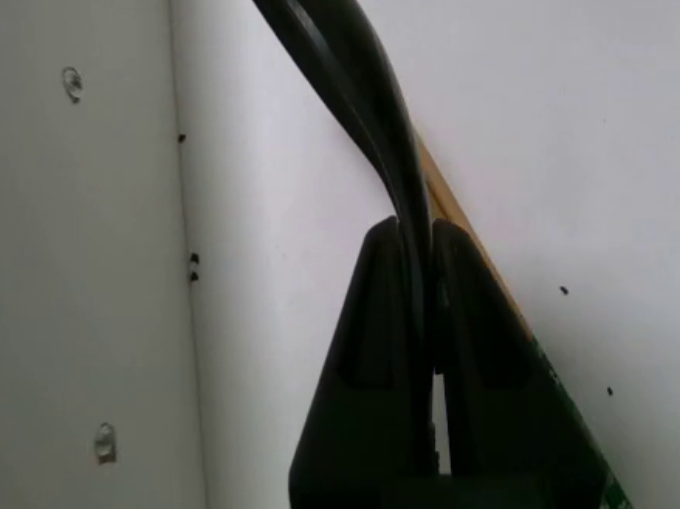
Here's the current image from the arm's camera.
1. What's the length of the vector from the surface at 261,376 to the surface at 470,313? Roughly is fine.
12 centimeters
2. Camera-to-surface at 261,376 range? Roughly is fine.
19 centimeters
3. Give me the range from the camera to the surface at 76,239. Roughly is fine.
14 centimeters
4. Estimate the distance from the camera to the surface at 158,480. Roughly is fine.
16 centimeters
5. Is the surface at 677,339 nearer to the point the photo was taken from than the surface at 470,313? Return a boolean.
False
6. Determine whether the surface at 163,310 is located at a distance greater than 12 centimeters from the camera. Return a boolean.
True
